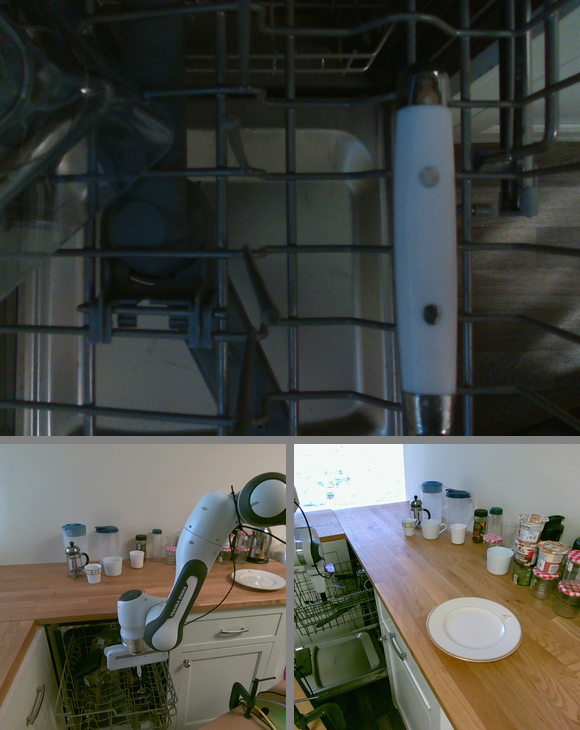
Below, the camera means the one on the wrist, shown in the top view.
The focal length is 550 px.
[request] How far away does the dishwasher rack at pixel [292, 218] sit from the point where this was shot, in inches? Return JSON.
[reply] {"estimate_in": 9.4}
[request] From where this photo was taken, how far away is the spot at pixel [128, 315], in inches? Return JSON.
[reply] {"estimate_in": 8.9}
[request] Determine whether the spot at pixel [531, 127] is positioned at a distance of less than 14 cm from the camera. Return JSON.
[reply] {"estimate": false}
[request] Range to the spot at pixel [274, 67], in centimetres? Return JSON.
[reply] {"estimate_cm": 51.7}
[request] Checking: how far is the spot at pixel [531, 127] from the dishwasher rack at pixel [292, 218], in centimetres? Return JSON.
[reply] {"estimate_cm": 14.0}
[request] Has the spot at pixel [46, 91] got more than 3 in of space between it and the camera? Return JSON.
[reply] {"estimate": true}
